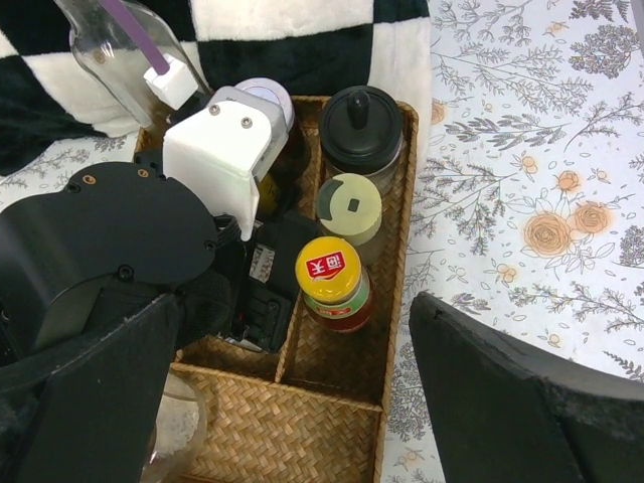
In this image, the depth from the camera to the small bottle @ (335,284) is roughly 24.2 centimeters.
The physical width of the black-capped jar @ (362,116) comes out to 6.3 centimeters.
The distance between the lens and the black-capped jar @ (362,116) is 30.4 centimeters.
